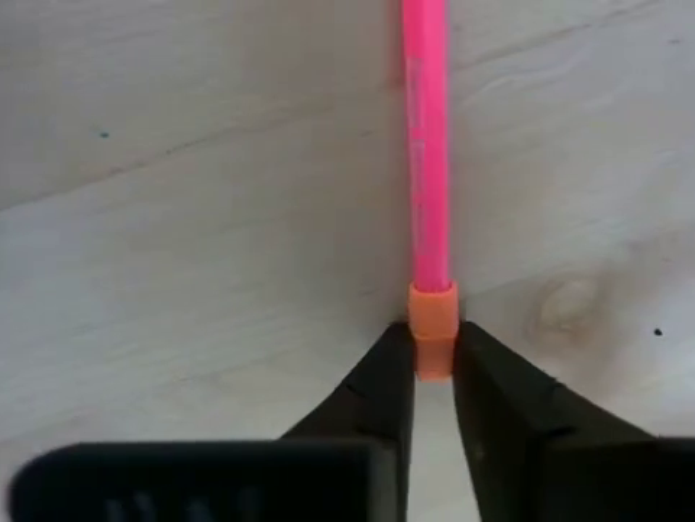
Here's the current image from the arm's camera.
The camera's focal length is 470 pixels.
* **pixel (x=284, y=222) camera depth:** 0.09 metres.
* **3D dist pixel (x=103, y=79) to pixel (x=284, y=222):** 0.04 metres.
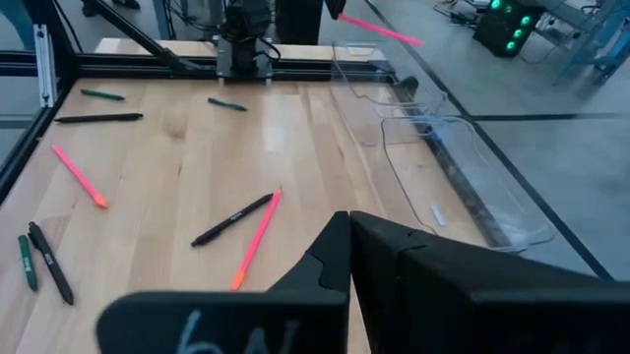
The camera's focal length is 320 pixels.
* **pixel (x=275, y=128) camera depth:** 0.64 metres.
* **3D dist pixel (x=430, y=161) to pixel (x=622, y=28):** 4.60 metres.
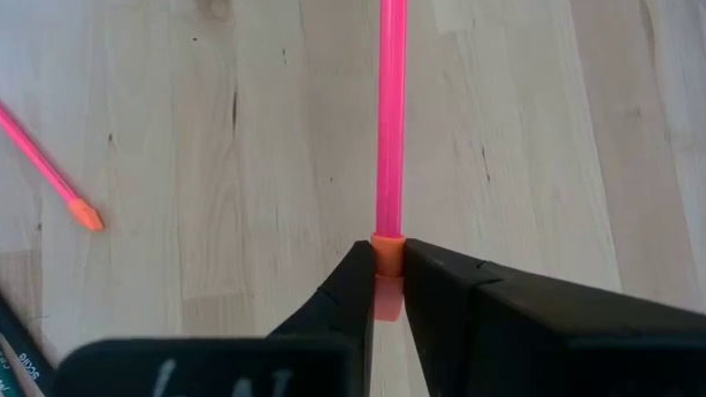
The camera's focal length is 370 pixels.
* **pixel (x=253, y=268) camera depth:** 0.24 metres.
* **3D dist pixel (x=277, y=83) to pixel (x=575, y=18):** 0.21 metres.
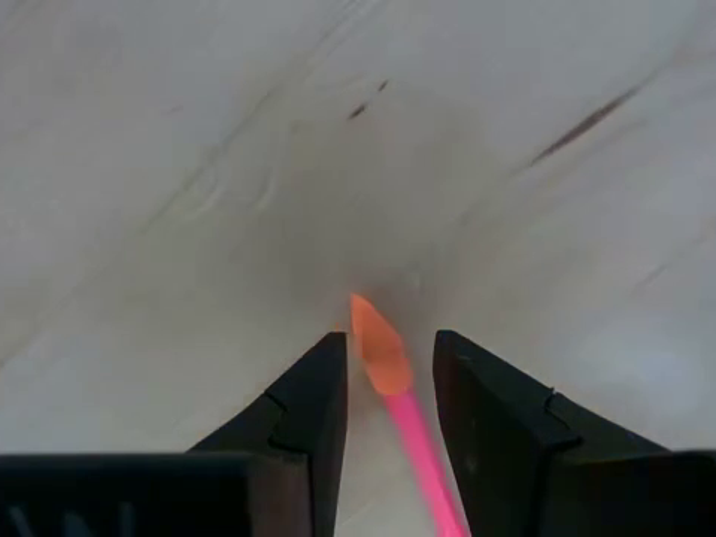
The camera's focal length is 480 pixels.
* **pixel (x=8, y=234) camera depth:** 0.11 metres.
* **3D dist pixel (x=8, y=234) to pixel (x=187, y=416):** 0.06 metres.
